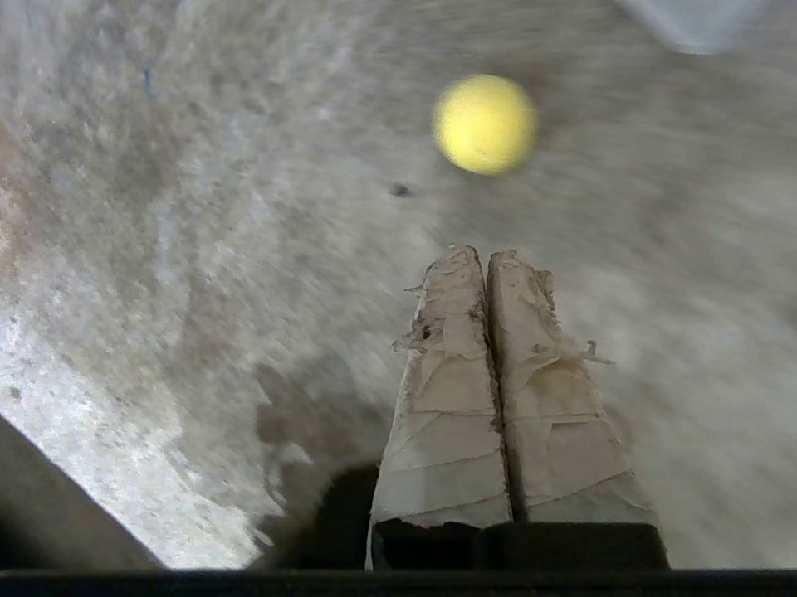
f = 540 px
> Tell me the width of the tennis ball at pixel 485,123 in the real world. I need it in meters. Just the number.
0.070
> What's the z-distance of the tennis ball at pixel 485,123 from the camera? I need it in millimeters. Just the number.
351
